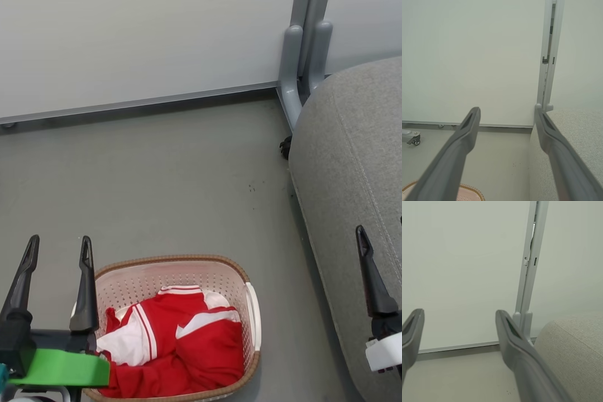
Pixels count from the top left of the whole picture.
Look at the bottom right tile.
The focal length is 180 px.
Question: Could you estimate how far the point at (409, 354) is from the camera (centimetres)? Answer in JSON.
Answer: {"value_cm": 7.2}

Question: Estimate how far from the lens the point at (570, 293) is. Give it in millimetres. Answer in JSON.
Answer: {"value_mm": 1003}

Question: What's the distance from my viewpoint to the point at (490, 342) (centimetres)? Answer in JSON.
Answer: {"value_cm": 91.1}

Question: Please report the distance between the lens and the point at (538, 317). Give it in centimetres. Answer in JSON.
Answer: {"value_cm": 97.7}

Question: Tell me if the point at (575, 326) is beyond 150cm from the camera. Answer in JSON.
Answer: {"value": false}

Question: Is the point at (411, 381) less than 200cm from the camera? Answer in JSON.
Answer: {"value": true}

